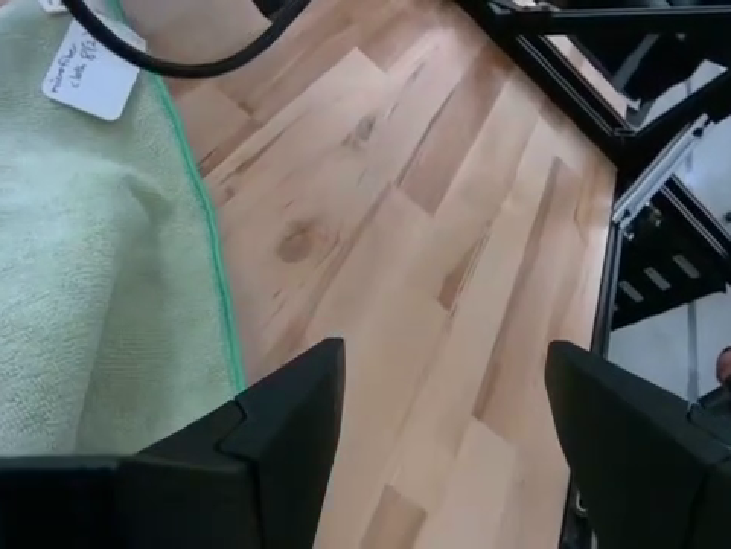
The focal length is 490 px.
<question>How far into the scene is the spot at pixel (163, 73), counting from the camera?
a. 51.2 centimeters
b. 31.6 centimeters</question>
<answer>b. 31.6 centimeters</answer>
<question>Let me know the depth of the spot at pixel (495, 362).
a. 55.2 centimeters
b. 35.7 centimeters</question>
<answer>b. 35.7 centimeters</answer>
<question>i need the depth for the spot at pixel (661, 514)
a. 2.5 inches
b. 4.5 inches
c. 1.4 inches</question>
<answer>a. 2.5 inches</answer>
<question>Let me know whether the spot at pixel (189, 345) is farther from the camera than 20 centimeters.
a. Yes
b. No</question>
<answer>a. Yes</answer>
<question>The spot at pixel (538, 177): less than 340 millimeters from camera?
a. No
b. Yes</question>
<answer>a. No</answer>
